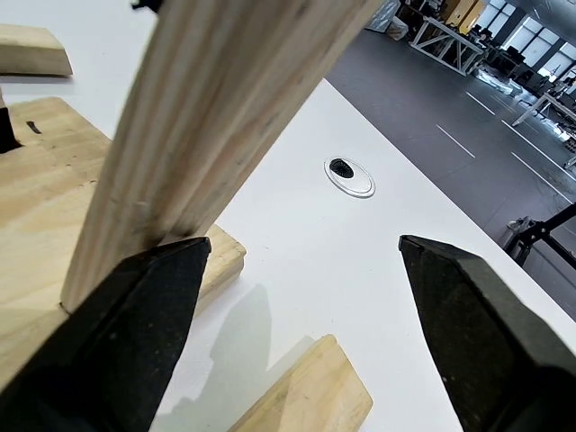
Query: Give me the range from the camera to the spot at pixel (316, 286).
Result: Approximately 181 mm.
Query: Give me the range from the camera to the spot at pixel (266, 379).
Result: Approximately 135 mm.
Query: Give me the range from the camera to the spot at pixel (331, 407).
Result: Approximately 120 mm.
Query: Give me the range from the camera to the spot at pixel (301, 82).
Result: Approximately 65 mm.
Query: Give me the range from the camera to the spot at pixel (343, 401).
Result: Approximately 124 mm.
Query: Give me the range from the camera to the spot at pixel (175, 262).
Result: Approximately 75 mm.
